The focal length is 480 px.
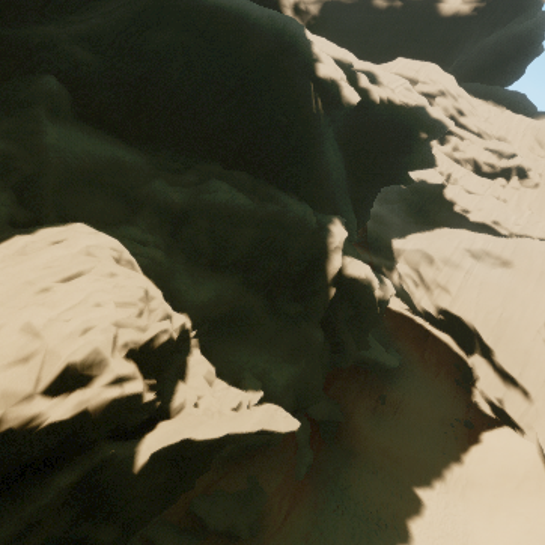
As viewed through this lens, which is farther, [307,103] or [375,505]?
[375,505]

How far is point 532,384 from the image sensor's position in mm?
37105

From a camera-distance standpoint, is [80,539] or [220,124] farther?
[220,124]

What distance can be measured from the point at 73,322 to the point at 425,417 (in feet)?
102

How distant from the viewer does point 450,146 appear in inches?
2310

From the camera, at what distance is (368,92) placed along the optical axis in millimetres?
32986

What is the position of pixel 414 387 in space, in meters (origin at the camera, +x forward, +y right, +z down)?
(39.08, 11.28, 8.71)

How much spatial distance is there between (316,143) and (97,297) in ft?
65.9

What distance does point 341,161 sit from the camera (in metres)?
33.7

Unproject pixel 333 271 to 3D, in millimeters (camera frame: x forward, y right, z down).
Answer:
(25853, 3316, -203)

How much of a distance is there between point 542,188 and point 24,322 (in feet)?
187

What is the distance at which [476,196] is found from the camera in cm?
5270

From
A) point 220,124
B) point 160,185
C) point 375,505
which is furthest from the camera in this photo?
point 375,505

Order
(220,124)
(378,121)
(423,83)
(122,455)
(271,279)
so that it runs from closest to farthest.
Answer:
(122,455) < (271,279) < (220,124) < (378,121) < (423,83)

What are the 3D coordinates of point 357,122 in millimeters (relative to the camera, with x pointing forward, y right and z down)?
(36006, 6702, -11826)

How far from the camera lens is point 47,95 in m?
19.8

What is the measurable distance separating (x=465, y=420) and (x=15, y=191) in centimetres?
3461

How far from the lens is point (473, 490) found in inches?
1300

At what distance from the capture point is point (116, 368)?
12129mm

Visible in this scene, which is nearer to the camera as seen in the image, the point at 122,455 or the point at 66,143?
the point at 122,455

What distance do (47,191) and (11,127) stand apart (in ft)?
11.6

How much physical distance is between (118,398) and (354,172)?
1136 inches

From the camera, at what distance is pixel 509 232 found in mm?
48490
